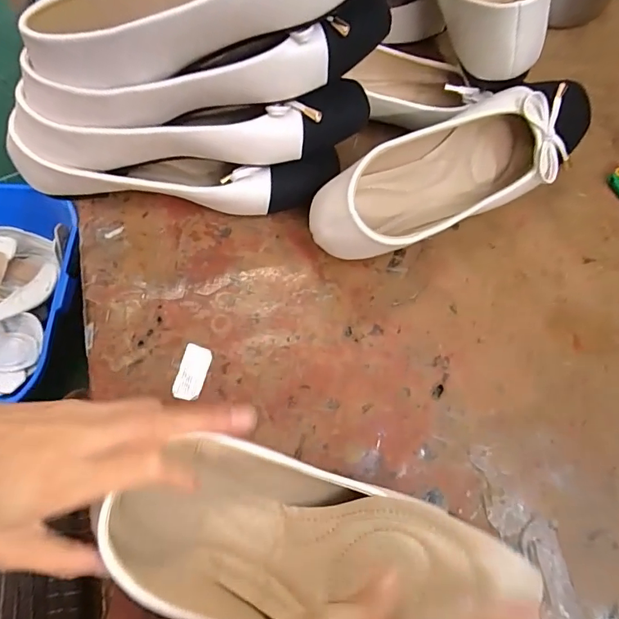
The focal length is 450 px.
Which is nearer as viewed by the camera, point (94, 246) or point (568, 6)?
point (94, 246)

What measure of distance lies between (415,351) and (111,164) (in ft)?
0.880

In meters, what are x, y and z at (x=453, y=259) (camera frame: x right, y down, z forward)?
(0.121, -0.042, 0.376)

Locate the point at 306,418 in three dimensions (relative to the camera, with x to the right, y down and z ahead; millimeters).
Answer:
(-2, 77, 316)

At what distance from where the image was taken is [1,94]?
134.2 cm

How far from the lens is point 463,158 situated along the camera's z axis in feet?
1.250

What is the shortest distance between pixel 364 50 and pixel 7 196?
996 millimetres

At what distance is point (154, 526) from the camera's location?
268mm

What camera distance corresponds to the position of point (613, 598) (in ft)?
0.918

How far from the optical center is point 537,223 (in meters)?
0.389

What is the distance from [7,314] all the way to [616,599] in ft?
3.552

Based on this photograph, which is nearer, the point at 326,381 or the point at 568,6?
the point at 326,381

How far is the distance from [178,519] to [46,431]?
0.314 feet

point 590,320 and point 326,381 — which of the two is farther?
point 590,320

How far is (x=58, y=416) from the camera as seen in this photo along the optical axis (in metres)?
0.238

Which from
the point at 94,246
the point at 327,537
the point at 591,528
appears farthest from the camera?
the point at 94,246

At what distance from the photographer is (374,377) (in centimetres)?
33.1

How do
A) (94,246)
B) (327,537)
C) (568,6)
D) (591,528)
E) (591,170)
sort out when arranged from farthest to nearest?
1. (568,6)
2. (591,170)
3. (94,246)
4. (591,528)
5. (327,537)

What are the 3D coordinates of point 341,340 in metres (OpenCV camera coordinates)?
(0.025, 0.024, 0.341)

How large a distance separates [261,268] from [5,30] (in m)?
1.643

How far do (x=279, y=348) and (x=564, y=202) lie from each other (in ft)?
0.936

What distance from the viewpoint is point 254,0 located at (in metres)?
0.262

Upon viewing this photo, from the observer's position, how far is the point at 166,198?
0.378 metres
